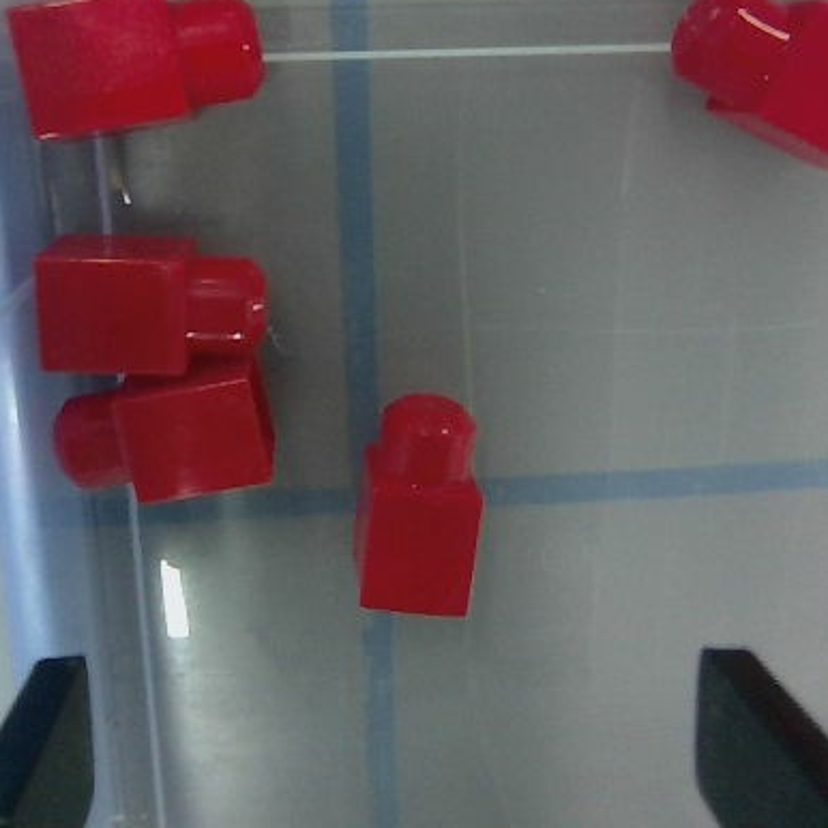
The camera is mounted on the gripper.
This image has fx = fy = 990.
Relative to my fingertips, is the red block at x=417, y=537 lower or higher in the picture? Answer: Higher.
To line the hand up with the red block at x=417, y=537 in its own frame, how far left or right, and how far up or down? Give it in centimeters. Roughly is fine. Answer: 2 centimeters right; 4 centimeters down.
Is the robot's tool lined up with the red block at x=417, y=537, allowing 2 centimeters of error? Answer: no
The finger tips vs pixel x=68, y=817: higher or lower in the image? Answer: Higher.
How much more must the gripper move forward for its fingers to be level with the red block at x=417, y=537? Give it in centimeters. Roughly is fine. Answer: 19 centimeters forward.
